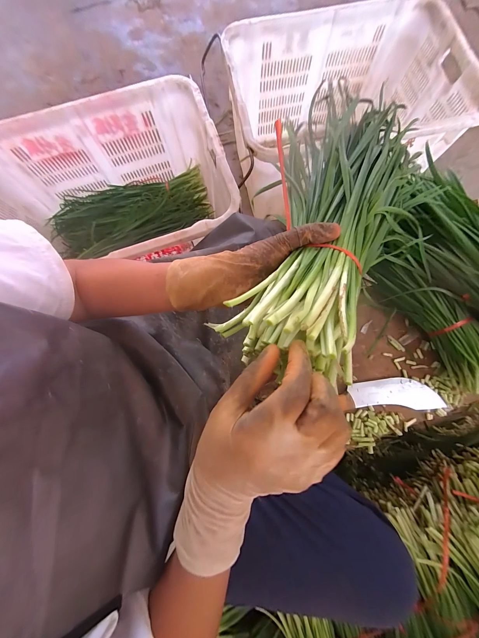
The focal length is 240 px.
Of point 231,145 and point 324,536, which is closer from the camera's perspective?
point 324,536

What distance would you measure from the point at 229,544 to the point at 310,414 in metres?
0.15

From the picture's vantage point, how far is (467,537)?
1.304ft

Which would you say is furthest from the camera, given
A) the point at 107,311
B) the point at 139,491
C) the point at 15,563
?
the point at 107,311

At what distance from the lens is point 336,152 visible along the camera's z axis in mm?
296

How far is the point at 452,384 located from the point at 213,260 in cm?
55.7

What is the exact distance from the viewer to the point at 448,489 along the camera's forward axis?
492 millimetres

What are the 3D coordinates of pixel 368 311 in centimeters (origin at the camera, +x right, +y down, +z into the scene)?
(28.8, -1.8, 52.9)

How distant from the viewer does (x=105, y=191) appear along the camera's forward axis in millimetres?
859

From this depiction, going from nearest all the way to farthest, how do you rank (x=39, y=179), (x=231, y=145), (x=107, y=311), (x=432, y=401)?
1. (x=107, y=311)
2. (x=432, y=401)
3. (x=39, y=179)
4. (x=231, y=145)

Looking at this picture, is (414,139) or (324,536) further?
(414,139)

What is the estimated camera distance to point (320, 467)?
0.15 m

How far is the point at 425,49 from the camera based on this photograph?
0.76 metres

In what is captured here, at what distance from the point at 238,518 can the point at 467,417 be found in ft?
2.94

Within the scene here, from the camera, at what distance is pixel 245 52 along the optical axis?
75.5 cm

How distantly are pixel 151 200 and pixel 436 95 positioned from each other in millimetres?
990

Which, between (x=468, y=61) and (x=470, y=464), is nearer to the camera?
(x=470, y=464)

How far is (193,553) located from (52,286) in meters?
0.29

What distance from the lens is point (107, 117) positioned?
2.174 ft

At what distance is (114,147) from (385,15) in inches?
36.44

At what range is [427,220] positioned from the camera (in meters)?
0.47

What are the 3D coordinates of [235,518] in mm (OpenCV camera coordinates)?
(-3, 156, 186)

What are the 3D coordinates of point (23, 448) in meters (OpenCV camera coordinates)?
(-0.144, 0.086, 0.159)
